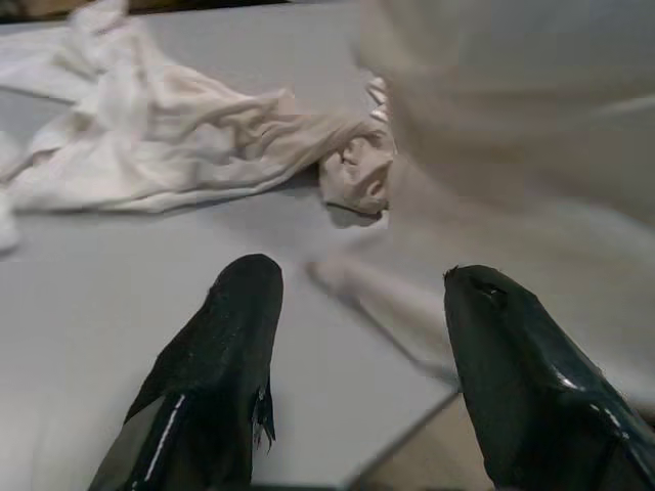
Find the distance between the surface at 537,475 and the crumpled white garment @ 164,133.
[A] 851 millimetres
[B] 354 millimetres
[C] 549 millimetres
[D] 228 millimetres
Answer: B
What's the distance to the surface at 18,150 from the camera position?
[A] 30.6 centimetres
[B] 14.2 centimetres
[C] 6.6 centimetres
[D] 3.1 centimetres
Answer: A
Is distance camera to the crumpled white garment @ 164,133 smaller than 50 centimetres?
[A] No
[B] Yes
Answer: B
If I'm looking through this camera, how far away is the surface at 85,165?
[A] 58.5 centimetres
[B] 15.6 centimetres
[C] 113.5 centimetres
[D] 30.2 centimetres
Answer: D
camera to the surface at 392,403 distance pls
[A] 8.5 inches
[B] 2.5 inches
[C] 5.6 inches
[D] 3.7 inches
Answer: A
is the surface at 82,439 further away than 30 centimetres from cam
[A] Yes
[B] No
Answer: B
